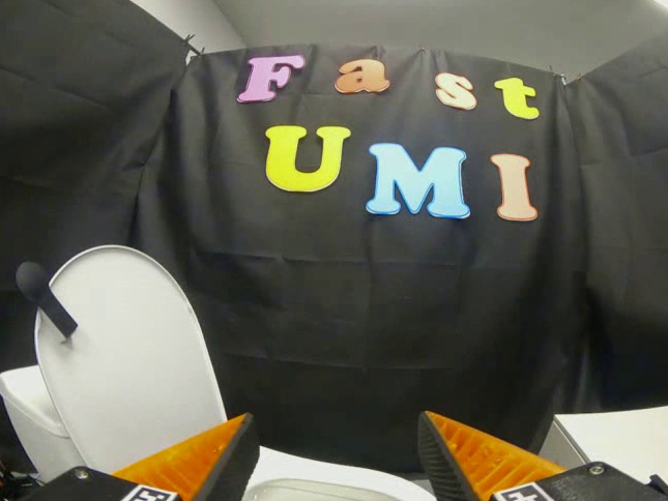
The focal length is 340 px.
Operator: I'm checking: the spot at pixel (549,241) further than 50 centimetres from the camera? Reply YES or NO.
Robot: YES
Operator: distance from camera to the spot at pixel (601,215)? Don't use digits.
Robot: ninety-eight centimetres
Operator: quick check: the spot at pixel (240,324) or the spot at pixel (339,32) closer to cam?
Robot: the spot at pixel (240,324)
Operator: is the camera less than 90 centimetres away from the spot at pixel (435,260)
Reply YES or NO.
Robot: NO
Operator: How far away does the spot at pixel (356,353) sit from the point where this was shot? Don't use digits.
Robot: one hundred seven centimetres
Operator: If you stretched a string from the spot at pixel (435,260) straight to the spot at pixel (339,32), how long would it be? Don't use digits.
Robot: two hundred sixty-six centimetres
Operator: So is the spot at pixel (218,245) further from the camera than 50 centimetres, would you say? Reply YES or NO.
Robot: YES
